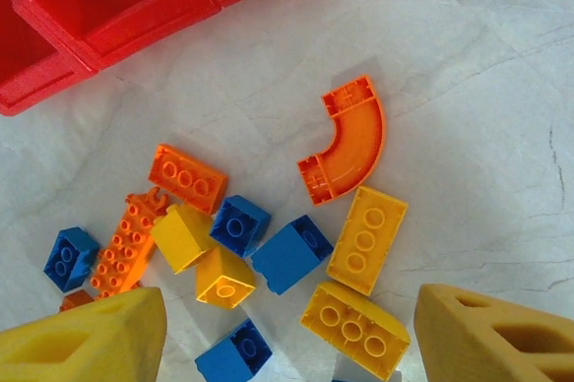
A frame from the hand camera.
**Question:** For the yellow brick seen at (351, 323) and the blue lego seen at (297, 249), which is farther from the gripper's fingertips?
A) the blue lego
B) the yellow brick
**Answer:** B)

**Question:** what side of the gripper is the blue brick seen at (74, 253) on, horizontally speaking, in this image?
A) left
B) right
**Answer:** A)

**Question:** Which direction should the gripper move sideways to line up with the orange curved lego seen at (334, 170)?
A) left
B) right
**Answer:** B)

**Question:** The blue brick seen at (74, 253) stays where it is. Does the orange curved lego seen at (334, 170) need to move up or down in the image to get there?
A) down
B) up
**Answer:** A)

